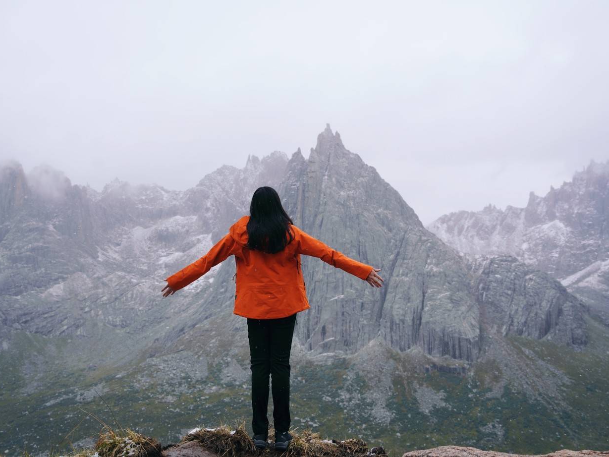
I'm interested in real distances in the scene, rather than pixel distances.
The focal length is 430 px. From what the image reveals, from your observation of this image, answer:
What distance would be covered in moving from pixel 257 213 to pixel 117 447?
5414 millimetres

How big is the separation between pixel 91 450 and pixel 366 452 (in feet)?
18.3

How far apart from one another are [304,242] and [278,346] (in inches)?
95.4

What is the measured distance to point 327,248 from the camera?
9863 mm

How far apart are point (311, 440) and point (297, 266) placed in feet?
12.6

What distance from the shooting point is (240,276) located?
393 inches

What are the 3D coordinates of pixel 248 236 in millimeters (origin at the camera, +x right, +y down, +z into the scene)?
(-1269, 195, 9600)

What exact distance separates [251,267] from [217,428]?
147 inches

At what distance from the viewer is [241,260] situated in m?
10.1

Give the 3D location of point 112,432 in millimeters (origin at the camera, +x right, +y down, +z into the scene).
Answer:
(-3790, 4036, 8288)

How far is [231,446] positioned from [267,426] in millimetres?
1023

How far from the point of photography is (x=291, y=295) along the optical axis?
9736mm

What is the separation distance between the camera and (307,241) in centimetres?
981

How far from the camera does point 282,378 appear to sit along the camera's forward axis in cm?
959

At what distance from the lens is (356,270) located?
9.78 metres

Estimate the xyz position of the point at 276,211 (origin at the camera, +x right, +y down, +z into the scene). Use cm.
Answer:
(-64, -37, 980)

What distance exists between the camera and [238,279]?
9.84m

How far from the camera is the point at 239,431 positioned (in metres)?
9.29
